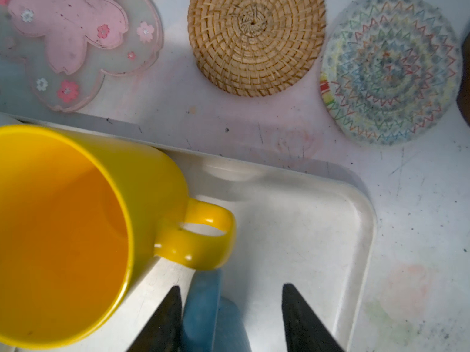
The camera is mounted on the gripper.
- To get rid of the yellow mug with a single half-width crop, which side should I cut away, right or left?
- left
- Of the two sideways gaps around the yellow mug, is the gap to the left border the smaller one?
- yes
